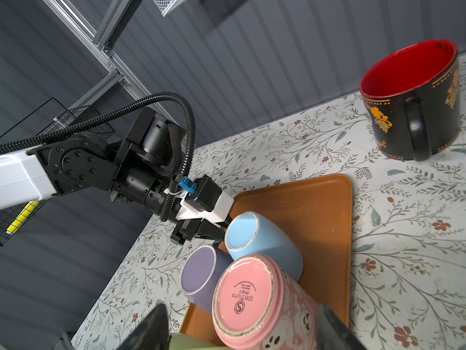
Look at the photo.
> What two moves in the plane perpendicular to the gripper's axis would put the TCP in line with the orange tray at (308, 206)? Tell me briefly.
You'd move 0.120 m to the right and 0.109 m down.
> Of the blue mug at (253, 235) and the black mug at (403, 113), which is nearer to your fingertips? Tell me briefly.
Looks like the blue mug.
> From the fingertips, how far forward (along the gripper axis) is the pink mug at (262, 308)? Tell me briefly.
Something like 0.068 m.
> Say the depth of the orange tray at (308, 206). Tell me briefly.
Depth: 0.384 m.
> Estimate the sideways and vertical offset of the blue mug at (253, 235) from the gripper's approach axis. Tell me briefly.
Go 0.018 m to the right and 0.087 m down.
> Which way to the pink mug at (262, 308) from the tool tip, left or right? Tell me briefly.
right
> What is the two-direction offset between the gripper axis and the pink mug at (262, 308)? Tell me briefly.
It's 0.021 m to the right and 0.089 m down.
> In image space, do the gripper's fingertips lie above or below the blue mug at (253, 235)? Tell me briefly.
The gripper's fingertips appear below the blue mug at (253, 235) in the camera image.
